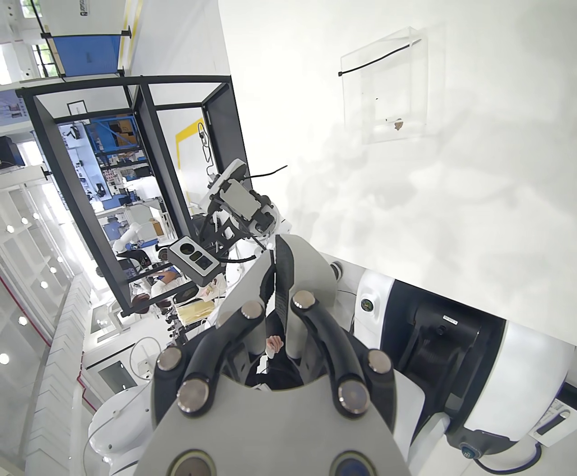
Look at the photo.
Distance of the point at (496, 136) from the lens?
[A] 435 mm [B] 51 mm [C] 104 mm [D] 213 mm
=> D
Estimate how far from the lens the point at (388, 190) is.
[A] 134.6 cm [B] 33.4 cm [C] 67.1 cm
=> B
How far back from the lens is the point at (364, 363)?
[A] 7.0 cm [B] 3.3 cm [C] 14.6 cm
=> A
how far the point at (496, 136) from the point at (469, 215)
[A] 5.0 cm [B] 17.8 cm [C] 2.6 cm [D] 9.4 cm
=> D
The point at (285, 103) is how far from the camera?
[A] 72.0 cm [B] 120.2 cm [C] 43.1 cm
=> C
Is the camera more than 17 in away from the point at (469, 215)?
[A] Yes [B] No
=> B
